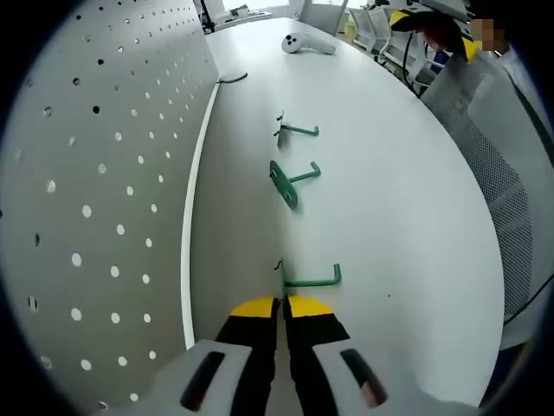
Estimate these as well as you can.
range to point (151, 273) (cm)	9
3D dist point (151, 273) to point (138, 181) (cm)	6
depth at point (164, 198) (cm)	12
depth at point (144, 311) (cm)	8
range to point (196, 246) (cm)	15
